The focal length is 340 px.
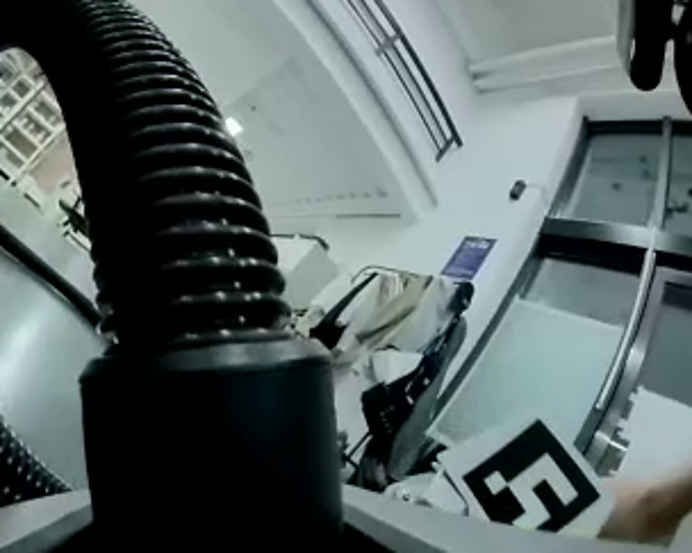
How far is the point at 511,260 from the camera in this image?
2877mm

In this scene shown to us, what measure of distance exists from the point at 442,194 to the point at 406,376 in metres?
2.34

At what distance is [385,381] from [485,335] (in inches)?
43.66

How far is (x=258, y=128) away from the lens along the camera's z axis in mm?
4437

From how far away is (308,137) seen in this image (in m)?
4.04

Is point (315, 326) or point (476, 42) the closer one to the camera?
point (315, 326)

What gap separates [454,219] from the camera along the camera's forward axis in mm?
3446

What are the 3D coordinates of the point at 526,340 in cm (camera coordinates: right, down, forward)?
(138.3, 44.3, 265.1)

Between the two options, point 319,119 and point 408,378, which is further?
point 319,119

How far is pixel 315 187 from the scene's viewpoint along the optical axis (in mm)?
4914

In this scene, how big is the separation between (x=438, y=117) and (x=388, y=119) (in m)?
1.15

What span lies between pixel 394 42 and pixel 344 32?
105.7cm

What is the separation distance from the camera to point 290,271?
3369 mm

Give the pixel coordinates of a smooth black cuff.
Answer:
[215, 494]

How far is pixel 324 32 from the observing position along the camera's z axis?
270.2cm

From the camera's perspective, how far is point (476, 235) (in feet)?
10.31

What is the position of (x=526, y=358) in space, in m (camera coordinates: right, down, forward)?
(1.344, 0.556, 2.546)

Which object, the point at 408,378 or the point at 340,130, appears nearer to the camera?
the point at 408,378
